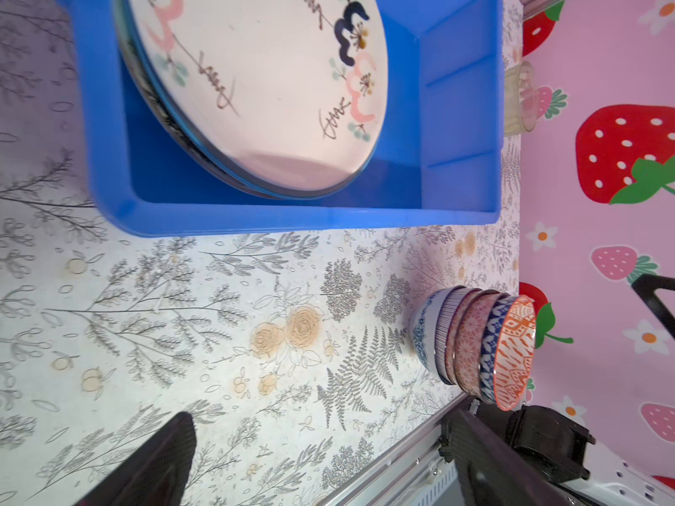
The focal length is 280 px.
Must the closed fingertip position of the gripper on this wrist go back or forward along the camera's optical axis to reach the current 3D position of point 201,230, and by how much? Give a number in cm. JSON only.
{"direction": "forward", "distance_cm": 2.9}

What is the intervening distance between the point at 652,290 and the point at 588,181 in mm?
468

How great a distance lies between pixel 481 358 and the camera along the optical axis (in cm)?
28.6

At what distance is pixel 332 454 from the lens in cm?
30.2

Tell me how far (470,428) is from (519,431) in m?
0.477

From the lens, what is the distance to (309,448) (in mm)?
281

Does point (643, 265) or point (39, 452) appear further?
point (643, 265)

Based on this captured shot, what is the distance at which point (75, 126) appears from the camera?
0.544ft

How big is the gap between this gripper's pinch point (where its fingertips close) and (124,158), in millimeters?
115

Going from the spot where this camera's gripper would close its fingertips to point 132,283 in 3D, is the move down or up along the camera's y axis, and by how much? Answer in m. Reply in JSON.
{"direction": "up", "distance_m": 0.035}

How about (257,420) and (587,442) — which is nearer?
(257,420)

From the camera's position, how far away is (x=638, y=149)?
575 millimetres

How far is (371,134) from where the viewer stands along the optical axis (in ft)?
0.859

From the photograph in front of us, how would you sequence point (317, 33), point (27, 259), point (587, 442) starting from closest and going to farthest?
point (27, 259), point (317, 33), point (587, 442)

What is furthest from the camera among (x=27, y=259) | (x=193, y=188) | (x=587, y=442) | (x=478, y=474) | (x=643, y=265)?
(x=643, y=265)

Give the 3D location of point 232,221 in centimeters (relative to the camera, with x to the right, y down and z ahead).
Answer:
(-4.9, -1.3, 13.0)

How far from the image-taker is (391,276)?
0.364 meters

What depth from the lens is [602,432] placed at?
624 millimetres

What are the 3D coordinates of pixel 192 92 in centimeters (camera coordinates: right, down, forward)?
(-8.8, -9.0, 17.0)

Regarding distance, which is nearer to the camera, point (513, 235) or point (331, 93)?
point (331, 93)

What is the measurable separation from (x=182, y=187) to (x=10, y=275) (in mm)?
102

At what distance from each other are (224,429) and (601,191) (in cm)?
78.8

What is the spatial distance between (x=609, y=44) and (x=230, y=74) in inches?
30.61

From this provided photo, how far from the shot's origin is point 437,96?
371mm

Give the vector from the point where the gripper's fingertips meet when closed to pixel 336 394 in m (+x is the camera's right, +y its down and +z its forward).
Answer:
(0.003, 0.091, 0.214)

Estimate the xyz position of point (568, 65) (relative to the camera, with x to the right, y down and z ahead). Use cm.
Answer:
(49.3, -37.2, 64.6)

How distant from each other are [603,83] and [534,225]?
11.06 inches
